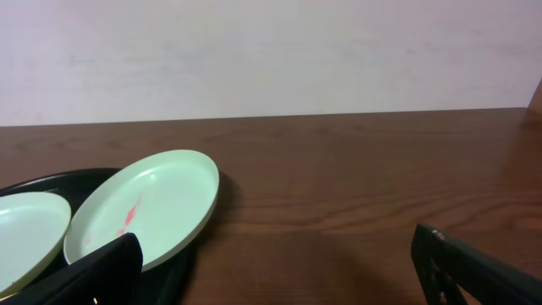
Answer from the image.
pixel (x=107, y=114) vs pixel (x=58, y=232) farther ... pixel (x=107, y=114)
the plate at (x=145, y=206) distance from viewpoint (centimetres) ... 34
depth at pixel (x=240, y=92) (centimetres) ... 59
Distance (the plate at (x=145, y=206), pixel (x=465, y=141)) (centimetres) ... 53
viewer distance to pixel (x=465, y=141) (centimetres) ... 48
camera-to-pixel (x=341, y=273) distance (centimetres) ... 27
